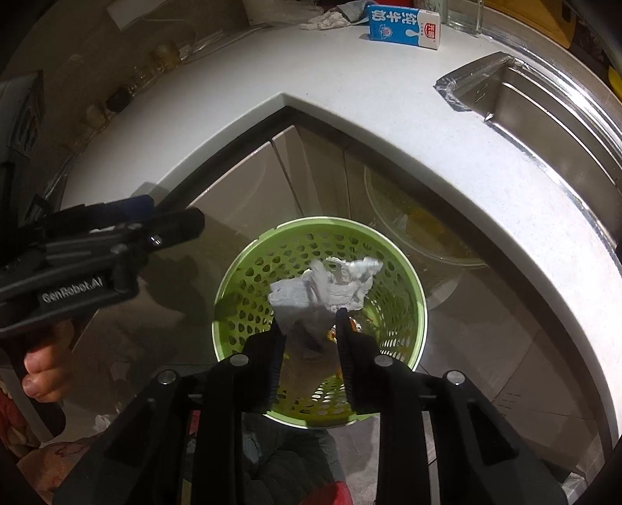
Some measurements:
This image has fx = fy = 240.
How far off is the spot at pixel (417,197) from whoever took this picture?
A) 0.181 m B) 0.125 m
A
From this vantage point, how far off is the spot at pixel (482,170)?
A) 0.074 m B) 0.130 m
B
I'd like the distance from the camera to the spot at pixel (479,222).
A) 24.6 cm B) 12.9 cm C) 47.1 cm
B
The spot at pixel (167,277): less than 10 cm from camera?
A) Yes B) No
B
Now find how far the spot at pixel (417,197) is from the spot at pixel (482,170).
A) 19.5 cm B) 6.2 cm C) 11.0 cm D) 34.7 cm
B
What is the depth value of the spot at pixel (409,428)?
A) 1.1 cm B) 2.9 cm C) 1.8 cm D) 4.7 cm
D
